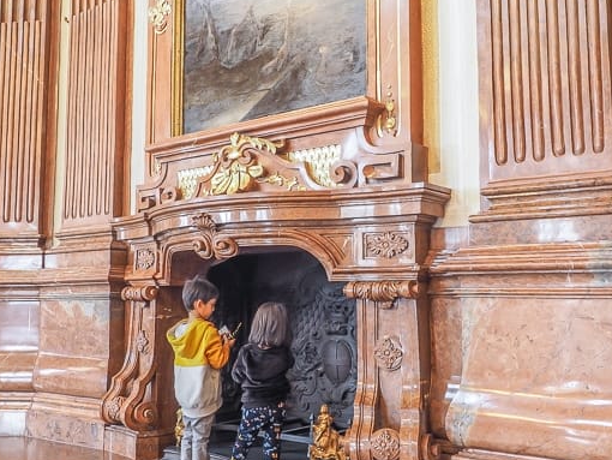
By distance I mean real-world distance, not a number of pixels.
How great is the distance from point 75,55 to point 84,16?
321 mm

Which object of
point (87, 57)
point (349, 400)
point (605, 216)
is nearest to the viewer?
point (605, 216)

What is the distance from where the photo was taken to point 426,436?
3773 millimetres

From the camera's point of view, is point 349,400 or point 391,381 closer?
point 391,381

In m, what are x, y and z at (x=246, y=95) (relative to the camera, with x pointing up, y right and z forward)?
(0.89, -0.39, 4.99)

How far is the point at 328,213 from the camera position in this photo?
4202 millimetres

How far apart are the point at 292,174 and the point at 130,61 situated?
6.74ft

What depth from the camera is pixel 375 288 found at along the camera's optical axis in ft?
13.1

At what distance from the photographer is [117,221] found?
5486mm

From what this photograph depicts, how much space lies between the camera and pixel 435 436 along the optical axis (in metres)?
3.86

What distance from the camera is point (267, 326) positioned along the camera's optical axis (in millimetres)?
3929

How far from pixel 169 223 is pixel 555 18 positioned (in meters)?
2.58

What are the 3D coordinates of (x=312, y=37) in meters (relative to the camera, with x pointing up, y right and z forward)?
(1.20, 0.04, 4.72)

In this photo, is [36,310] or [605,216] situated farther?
[36,310]

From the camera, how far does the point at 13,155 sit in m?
6.21

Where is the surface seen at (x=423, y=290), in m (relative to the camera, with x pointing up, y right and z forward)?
(-0.31, 0.61, 3.95)

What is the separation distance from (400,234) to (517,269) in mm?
682

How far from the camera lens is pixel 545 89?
147 inches

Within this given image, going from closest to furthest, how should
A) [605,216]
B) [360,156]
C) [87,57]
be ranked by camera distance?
[605,216] < [360,156] < [87,57]

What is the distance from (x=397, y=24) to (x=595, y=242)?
65.8 inches

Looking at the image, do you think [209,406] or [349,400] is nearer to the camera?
[209,406]

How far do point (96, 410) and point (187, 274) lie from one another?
1175mm

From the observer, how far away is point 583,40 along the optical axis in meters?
3.62
